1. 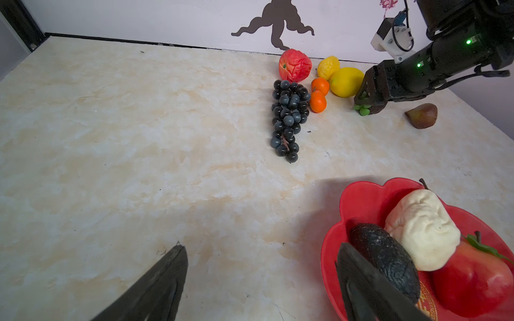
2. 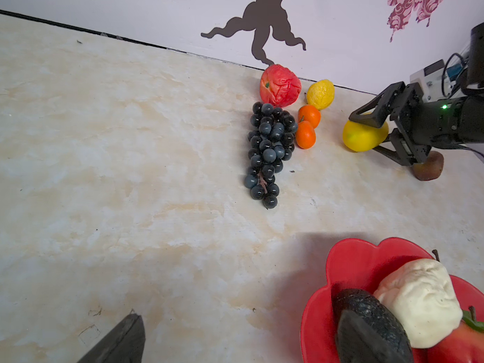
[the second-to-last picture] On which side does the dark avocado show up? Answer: Right.
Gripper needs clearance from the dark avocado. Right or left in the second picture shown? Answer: Left.
